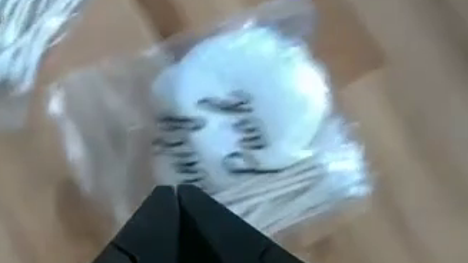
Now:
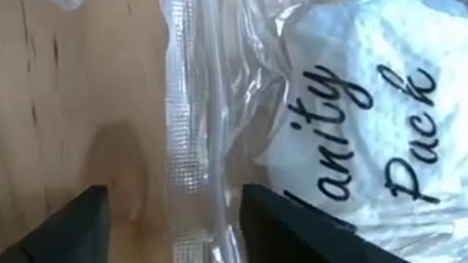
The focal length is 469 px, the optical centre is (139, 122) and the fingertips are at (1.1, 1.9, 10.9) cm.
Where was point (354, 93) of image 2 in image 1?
[184, 124]
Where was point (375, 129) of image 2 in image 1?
[209, 140]
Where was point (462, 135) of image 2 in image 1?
[288, 121]
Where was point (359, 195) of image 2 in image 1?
[215, 183]
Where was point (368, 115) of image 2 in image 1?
[201, 133]
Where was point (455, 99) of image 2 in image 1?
[271, 101]
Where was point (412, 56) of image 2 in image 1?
[228, 83]
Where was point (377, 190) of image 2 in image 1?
[226, 177]
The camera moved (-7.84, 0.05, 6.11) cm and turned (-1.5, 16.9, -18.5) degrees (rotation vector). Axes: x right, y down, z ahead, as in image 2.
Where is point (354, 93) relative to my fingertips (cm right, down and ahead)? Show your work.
Match in image 1: (184, 124)
Lens distortion: small
Corrected for the turn = (184, 124) rotated by (1.5, -16.9, 18.5) degrees = (46, 104)
Parallax in x = 46 - 354 = -308 px
Pixels from centre = 46 - 139 = -93 px
Depth = (focal length * move right - pixels from centre * move ahead) / parallax = (469 * (-7.84) - (-93) * 6.11) / (-308) = (-3676.96 - (-568.23)) / (-308) = -3108.73 / (-308) = 10.1 cm
Right of the camera = (x - centre x) * depth / focal length = (354 - 139) * 10.1 / 469 = 4.6 cm
Down from the camera = (y - centre y) * depth / focal length = (93 - 122) * 10.1 / 469 = -0.6 cm
Offset = (right, down, depth) - fingertips = (4.6, -0.6, 10.1) - (1.1, 1.9, 10.9) = (3.5, -2.5, -0.8) cm
Between the fingers? no
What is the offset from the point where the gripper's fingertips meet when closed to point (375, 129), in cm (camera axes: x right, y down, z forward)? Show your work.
Match in image 1: (209, 140)
Lens distortion: small
Corrected for the turn = (209, 140) rotated by (1.5, -16.9, 18.5) degrees = (65, 127)
Parallax in x = 65 - 375 = -310 px
Pixels from centre = 65 - 139 = -74 px
Depth = (focal length * move right - pixels from centre * move ahead) / parallax = (469 * (-7.84) - (-74) * 6.11) / (-310) = (-3676.96 - (-452.14)) / (-310) = -3224.82 / (-310) = 10.4 cm
Right of the camera = (x - centre x) * depth / focal length = (375 - 139) * 10.4 / 469 = 5.2 cm
Down from the camera = (y - centre y) * depth / focal length = (129 - 122) * 10.4 / 469 = 0.2 cm
Offset = (right, down, depth) - fingertips = (5.2, 0.2, 10.4) - (1.1, 1.9, 10.9) = (4.1, -1.7, -0.5) cm
Between the fingers? maybe
